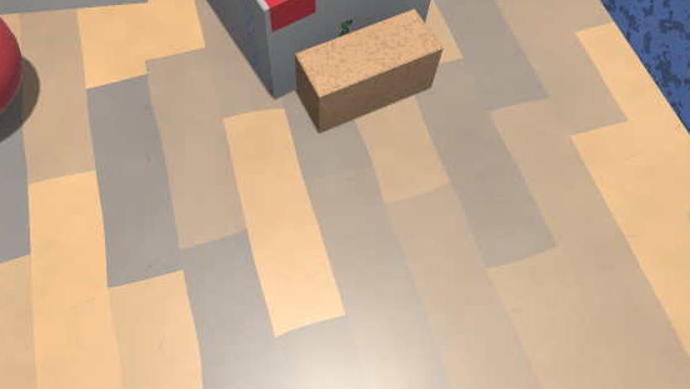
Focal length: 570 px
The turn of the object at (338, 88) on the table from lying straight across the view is 26 degrees.
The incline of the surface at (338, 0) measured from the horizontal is 90 degrees.
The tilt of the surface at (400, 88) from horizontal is 90 degrees.
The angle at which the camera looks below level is 66 degrees.
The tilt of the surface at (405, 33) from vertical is 90 degrees.
